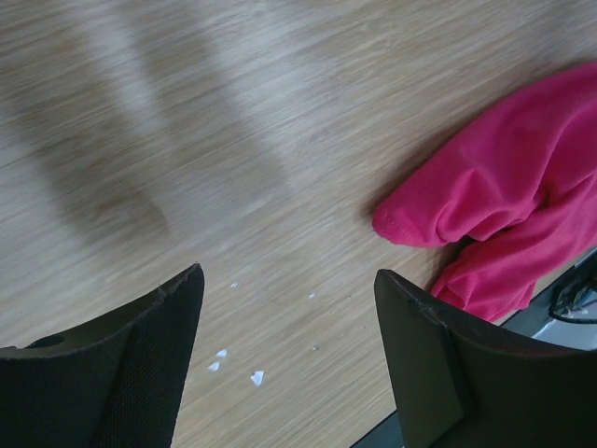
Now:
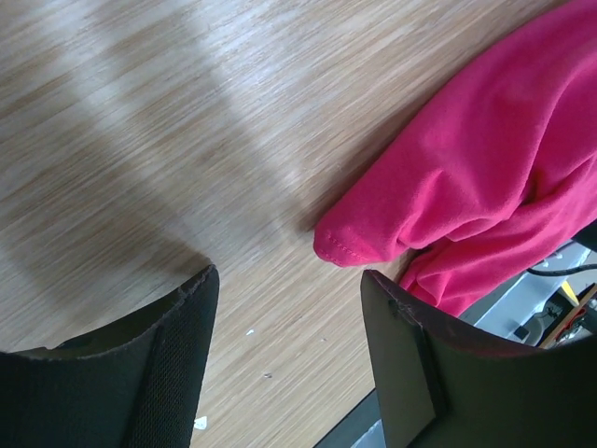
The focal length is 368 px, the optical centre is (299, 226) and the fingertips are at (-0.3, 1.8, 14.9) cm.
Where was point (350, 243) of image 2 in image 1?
[401, 222]
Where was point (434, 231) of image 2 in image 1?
[466, 220]
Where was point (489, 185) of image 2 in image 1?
[509, 184]
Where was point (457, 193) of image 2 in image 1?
[485, 188]
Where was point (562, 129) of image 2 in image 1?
[568, 152]
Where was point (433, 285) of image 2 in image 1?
[461, 288]
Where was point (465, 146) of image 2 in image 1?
[492, 156]
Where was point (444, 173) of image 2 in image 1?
[476, 172]
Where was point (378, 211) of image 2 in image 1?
[424, 198]
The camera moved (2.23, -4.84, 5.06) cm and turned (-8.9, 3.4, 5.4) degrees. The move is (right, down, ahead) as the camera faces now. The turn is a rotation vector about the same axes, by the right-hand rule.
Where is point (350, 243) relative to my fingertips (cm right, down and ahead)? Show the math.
Match in image 1: (401, 222)
Lens distortion: small
Without the rotation = (401, 222) rotated by (8.9, -3.4, -5.4) degrees = (376, 156)
Parallax in y = 156 - 243 = -87 px
Pixels from centre = 156 - 226 = -70 px
Depth = (focal length * move down - pixels from centre * move ahead) / parallax = (368 * (-4.84) - (-70) * 5.06) / (-87) = (-1781.12 - (-354.2)) / (-87) = -1426.92 / (-87) = 16.4 cm
Right of the camera = (x - centre x) * depth / focal length = (350 - 299) * 16.4 / 368 = 2.3 cm
Down from the camera = (y - centre y) * depth / focal length = (243 - 226) * 16.4 / 368 = 0.8 cm
From the fingertips = (right, down, depth) - fingertips = (2.3, 0.8, 16.4) - (-0.3, 1.8, 14.9) = (2.6, -1.0, 1.5) cm
Between the fingers? no
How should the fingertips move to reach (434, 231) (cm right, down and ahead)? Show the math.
Match in image 1: (466, 220)
Lens distortion: small
Without the rotation = (466, 220) rotated by (8.9, -3.4, -5.4) degrees = (439, 148)
Parallax in y = 148 - 231 = -83 px
Pixels from centre = 148 - 226 = -78 px
Depth = (focal length * move down - pixels from centre * move ahead) / parallax = (368 * (-4.84) - (-78) * 5.06) / (-83) = (-1781.12 - (-394.68)) / (-83) = -1386.44 / (-83) = 16.7 cm
Right of the camera = (x - centre x) * depth / focal length = (434 - 299) * 16.7 / 368 = 6.1 cm
Down from the camera = (y - centre y) * depth / focal length = (231 - 226) * 16.7 / 368 = 0.2 cm
From the fingertips = (right, down, depth) - fingertips = (6.1, 0.2, 16.7) - (-0.3, 1.8, 14.9) = (6.4, -1.6, 1.8) cm
Between the fingers? no
